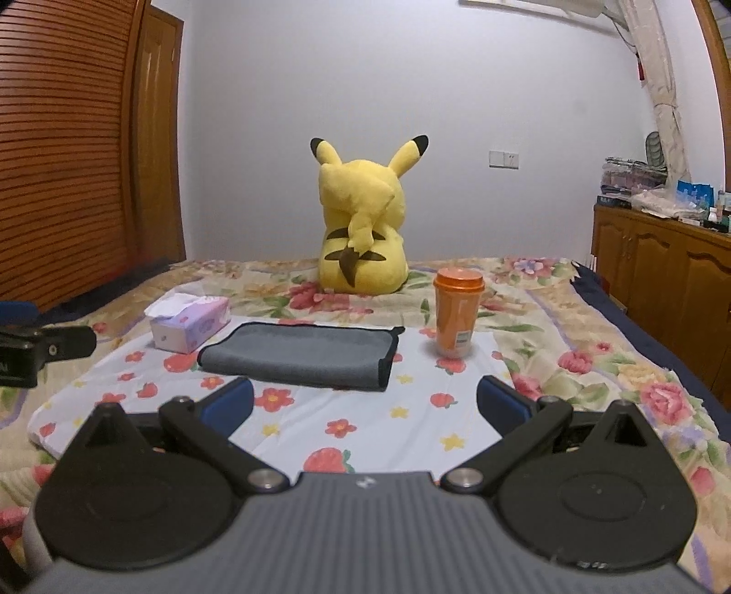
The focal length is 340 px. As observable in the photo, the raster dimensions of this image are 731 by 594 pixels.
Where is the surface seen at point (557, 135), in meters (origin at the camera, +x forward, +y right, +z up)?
(1.509, 1.058, 0.925)

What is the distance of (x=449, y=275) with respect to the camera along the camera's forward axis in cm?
50.4

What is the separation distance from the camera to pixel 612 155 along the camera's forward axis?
146.5 centimetres

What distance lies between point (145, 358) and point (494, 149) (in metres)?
1.796

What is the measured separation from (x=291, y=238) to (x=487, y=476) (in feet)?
6.431

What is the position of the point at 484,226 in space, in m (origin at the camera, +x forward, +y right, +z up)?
(1.756, 0.642, 0.408)

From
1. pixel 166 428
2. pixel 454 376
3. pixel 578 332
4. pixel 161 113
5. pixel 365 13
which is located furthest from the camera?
pixel 161 113

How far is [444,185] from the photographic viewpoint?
5.621ft

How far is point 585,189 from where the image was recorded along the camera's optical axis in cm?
158.0

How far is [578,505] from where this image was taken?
42mm

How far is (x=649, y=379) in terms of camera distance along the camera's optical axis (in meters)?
0.428

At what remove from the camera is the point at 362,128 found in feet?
5.451

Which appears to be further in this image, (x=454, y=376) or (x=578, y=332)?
(x=578, y=332)

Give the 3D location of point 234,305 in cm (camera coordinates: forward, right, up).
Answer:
(82.9, -34.6, -1.4)

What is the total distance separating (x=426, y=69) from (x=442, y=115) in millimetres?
288

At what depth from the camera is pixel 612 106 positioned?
136.0 centimetres

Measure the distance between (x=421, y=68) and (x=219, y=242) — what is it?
1.590 m

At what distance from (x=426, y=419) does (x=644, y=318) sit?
4.656 ft

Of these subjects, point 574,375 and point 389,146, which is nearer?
point 574,375

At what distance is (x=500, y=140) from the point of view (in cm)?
158.3

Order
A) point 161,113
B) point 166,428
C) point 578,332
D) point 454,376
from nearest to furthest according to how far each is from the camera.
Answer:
1. point 166,428
2. point 454,376
3. point 578,332
4. point 161,113

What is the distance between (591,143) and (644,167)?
15.21 inches

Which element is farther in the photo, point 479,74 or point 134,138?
point 479,74
